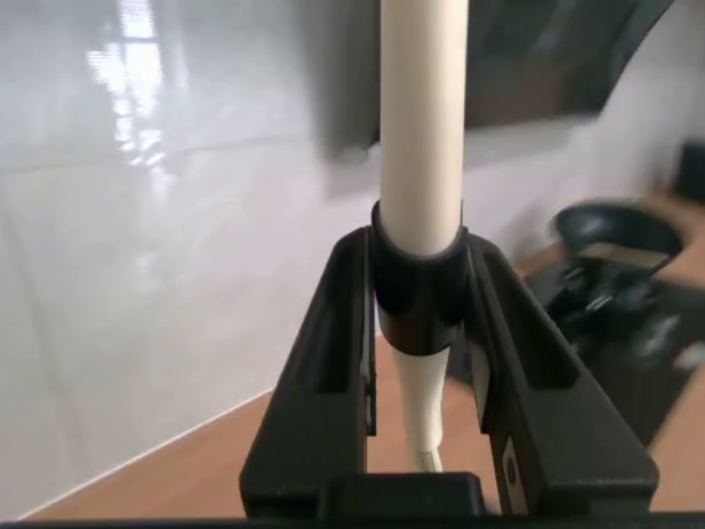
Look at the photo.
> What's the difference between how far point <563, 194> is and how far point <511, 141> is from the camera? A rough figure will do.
Around 0.2m, I think.
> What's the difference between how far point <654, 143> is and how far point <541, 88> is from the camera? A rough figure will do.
Around 0.6m, I think.
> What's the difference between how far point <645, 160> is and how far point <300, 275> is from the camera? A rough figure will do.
Around 0.6m, I think.
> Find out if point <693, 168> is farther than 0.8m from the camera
Yes
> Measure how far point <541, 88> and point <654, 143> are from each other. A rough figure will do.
Looks like 0.9m.
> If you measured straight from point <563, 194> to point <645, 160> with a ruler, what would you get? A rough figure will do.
I'd say 0.5m.
